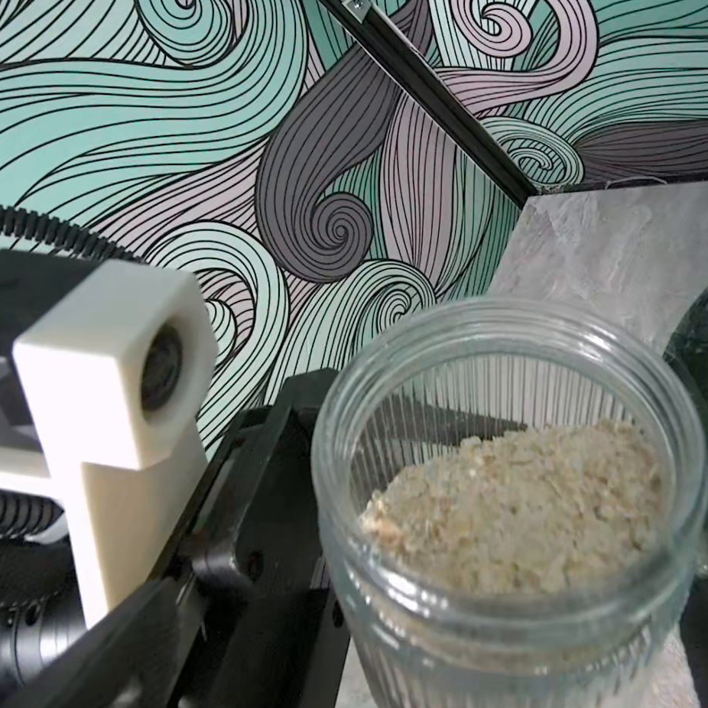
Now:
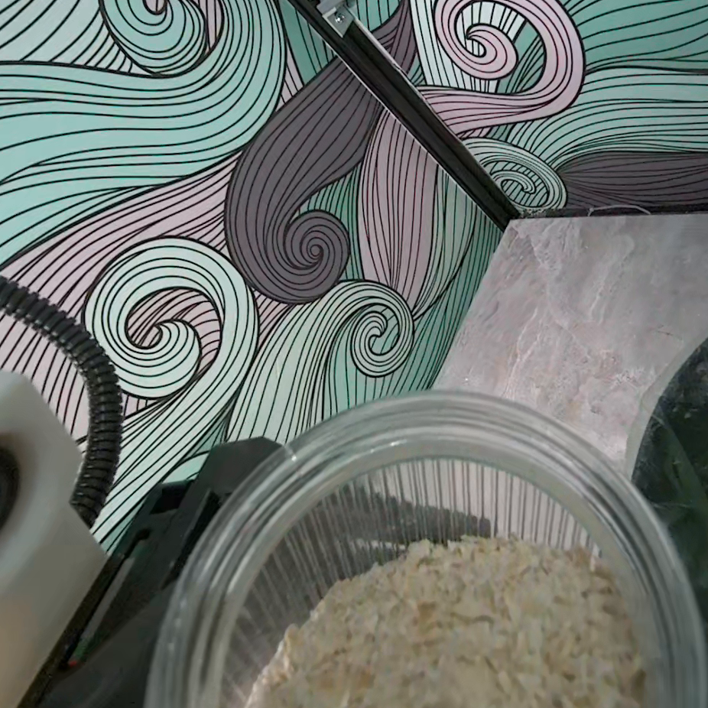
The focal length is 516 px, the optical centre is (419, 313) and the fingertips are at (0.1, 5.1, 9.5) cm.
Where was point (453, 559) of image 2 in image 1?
[501, 441]
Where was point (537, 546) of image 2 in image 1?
[570, 425]
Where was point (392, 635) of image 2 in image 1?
[464, 478]
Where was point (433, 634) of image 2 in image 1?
[497, 471]
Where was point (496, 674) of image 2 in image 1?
[550, 484]
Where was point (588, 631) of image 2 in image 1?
[616, 457]
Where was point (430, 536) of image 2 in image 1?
[477, 434]
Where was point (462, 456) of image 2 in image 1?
[507, 350]
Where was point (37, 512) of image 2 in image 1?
[192, 386]
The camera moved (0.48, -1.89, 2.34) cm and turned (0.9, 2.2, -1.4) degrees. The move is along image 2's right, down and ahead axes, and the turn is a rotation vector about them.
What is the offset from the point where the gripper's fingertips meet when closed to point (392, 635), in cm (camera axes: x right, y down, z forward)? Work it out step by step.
Match in image 1: (464, 478)
Lens distortion: small
With the camera's turn undone = (464, 478) rotated by (-0.9, -2.2, 1.4) degrees = (440, 487)
Parallax in y = 487 - 635 = -148 px
Pixels from centre = 487 - 313 = 174 px
Depth = (focal length * move down - pixels from centre * move ahead) / parallax = (516 * (-1.89) - 174 * 2.34) / (-148) = (-975.24 - 407.16) / (-148) = -1382.4 / (-148) = 9.3 cm
Right of the camera ≈ -0.5 cm
Down from the camera ≈ 5.4 cm
Offset = (right, down, depth) - fingertips = (-0.5, 5.4, 9.3) - (0.1, 5.1, 9.5) = (-0.6, 0.3, -0.2) cm
Between the fingers? yes
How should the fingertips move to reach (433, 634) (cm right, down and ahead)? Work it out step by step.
Match in image 1: (497, 471)
Lens distortion: small
With the camera's turn undone = (497, 471) rotated by (-0.9, -2.2, 1.4) degrees = (473, 481)
Parallax in y = 481 - 634 = -153 px
Pixels from centre = 481 - 313 = 168 px
Depth = (focal length * move down - pixels from centre * move ahead) / parallax = (516 * (-1.89) - 168 * 2.34) / (-153) = (-975.24 - 393.12) / (-153) = -1368.36 / (-153) = 8.9 cm
Right of the camera ≈ 0.2 cm
Down from the camera ≈ 5.2 cm
Offset = (right, down, depth) - fingertips = (0.2, 5.2, 8.9) - (0.1, 5.1, 9.5) = (0.1, 0.1, -0.6) cm
Between the fingers? yes
